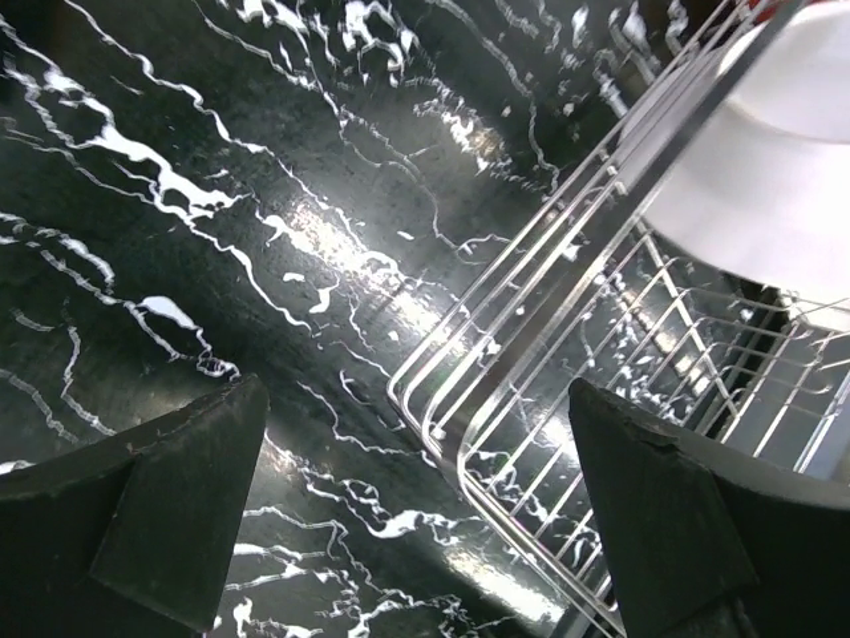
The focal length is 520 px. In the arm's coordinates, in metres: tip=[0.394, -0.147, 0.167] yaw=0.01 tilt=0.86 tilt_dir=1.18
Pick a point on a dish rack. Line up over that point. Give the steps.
Dish rack: at (715, 351)
Spot straight below the gripper: (308, 333)
Error right in the picture ≈ 0.344 m
Error up in the picture ≈ -0.027 m
Picture right, in the arm's axes = (cos(yaw), sin(yaw)) = (cos(0.01), sin(0.01)) = (1.000, 0.010)
Picture up, in the arm's axes = (-sin(yaw), cos(yaw)) = (-0.010, 1.000)
Move = error right · picture right + error up · picture up = 0.344 · (1.000, 0.010) + (-0.027) · (-0.010, 1.000) = (0.344, -0.024) m
Target = tip + move = (0.394, -0.147) + (0.344, -0.024) = (0.738, -0.171) m
Length of the move = √(0.344² + (-0.024)²) = 0.345 m
Already lined up (within 0.02 m)? 0.345 ≥ 0.02, so no
